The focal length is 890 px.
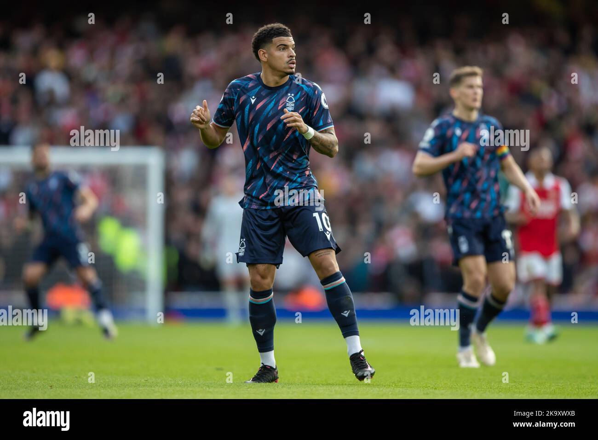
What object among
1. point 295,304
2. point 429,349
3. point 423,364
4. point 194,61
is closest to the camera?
point 423,364

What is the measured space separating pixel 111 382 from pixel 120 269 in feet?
35.2

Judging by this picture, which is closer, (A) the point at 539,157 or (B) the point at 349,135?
(A) the point at 539,157

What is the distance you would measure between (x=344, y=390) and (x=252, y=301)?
128 centimetres

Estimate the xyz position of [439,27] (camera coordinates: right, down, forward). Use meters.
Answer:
(3.90, -5.37, 24.72)

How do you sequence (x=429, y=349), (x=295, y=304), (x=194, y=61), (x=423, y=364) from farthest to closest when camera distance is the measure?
(x=194, y=61), (x=295, y=304), (x=429, y=349), (x=423, y=364)

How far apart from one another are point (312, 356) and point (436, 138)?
2.97 meters

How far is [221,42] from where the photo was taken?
24.1 metres

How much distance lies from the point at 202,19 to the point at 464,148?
1830 cm

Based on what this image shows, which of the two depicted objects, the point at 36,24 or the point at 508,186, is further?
the point at 36,24

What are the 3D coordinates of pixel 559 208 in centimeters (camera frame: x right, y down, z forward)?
(382, -17, 1302)

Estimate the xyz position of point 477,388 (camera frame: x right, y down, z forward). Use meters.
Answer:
(1.33, 1.26, 6.63)

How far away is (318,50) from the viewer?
2336 cm

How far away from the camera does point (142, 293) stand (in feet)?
57.8

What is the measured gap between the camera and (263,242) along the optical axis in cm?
695

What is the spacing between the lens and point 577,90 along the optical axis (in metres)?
21.8

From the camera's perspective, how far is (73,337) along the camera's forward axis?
523 inches

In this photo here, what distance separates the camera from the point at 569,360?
32.0 feet

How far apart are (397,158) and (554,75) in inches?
187

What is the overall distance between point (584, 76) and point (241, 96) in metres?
17.0

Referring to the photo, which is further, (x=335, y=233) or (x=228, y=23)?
(x=228, y=23)

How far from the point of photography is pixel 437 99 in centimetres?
2220

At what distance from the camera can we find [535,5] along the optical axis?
946 inches
